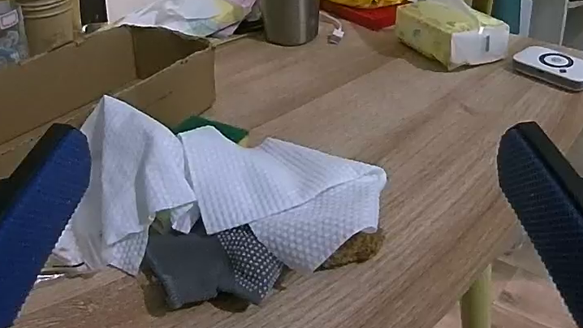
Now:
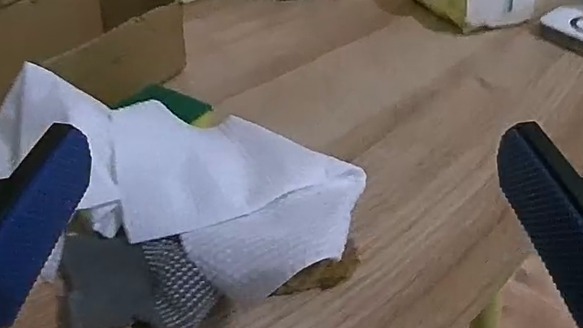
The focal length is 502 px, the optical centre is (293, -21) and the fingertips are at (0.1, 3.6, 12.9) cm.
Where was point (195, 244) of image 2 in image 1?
[262, 229]
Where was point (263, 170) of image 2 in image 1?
[307, 173]
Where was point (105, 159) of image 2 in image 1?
[182, 171]
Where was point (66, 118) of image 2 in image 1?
[147, 140]
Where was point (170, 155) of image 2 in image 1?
[232, 166]
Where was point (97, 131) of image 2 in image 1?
[170, 150]
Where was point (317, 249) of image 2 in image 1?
[354, 225]
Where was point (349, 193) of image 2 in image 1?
[375, 186]
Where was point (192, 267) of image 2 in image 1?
[261, 246]
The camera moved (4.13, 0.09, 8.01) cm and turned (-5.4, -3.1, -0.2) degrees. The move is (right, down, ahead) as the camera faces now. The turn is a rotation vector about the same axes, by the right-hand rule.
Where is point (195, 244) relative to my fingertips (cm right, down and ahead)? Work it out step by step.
Same point in image 1: (262, 229)
Lens distortion: too large to triangulate
Depth ≈ 20.1 cm
Right of the camera ≈ -4.4 cm
Down from the camera ≈ 12.0 cm
From the fingertips = (right, down, depth) - fingertips = (-4.4, 12.0, 20.1) - (0.1, 3.6, 12.9) = (-4.5, 8.4, 7.2) cm
Would closing now pinch that exact spot? no
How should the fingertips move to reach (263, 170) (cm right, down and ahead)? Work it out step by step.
Same point in image 1: (307, 173)
Lens distortion: small
Without the rotation = (307, 173) rotated by (5.4, 3.1, 0.2) degrees = (333, 121)
Parallax in x = 333 - 263 = 70 px
Pixels from centre = 333 - 293 = 40 px
Depth = (focal length · move right - pixels from centre · move ahead) / parallax = (502 · 4.13 - 40 · 8.01) / 70 = (2073.26 - 320.4) / 70 = 1752.86 / 70 = 25.0 cm
Right of the camera ≈ -1.6 cm
Down from the camera ≈ 10.1 cm
From the fingertips = (right, down, depth) - fingertips = (-1.6, 10.1, 25.0) - (0.1, 3.6, 12.9) = (-1.7, 6.5, 12.1) cm
Would closing now pinch that exact spot? no
